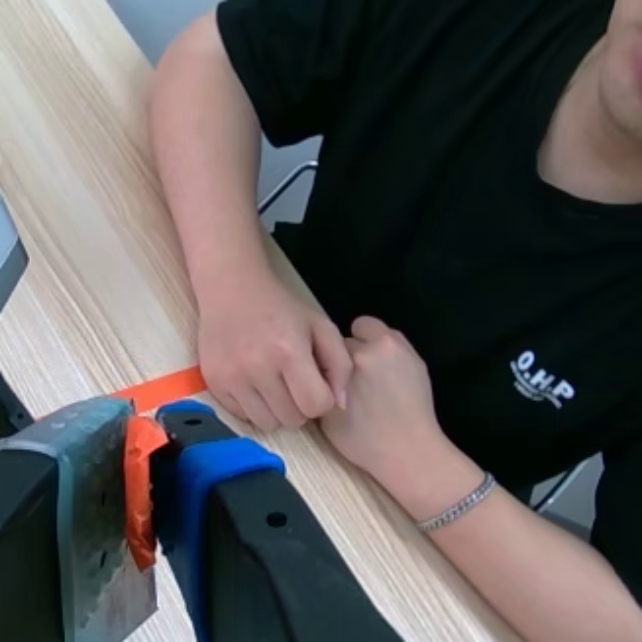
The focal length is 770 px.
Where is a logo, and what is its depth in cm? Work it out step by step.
Location: (535, 385)
Edge pixels: (513, 361), (562, 404)
Apparent size = √((562 − 513)² + (404 − 361)²) = 65 px
Actual size ≈ 4.8 cm
Distance from the camera = focal length × actual size ÷ apparent size = 770 × 4.8 ÷ 65 = 56.9 cm
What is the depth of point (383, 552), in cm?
54.7
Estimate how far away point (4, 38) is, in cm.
63.2
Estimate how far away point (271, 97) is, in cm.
62.5
